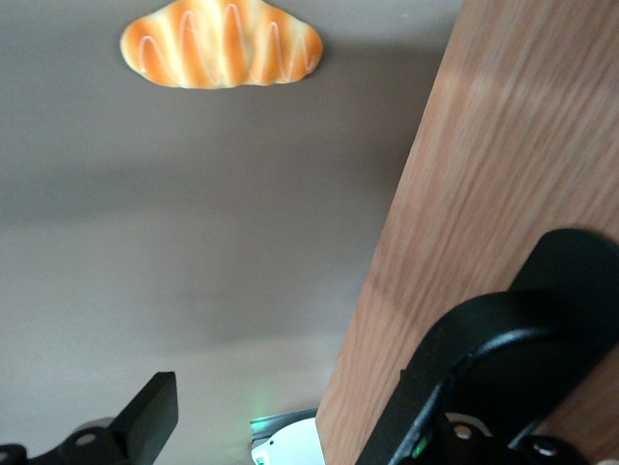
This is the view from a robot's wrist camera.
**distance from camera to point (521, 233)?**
11.3 centimeters

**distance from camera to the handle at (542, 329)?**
9.6 centimeters

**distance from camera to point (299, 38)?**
26.4 centimeters

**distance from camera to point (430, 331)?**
11.4 centimeters

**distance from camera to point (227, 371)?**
49.8 centimeters

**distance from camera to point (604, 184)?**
9.2 centimeters

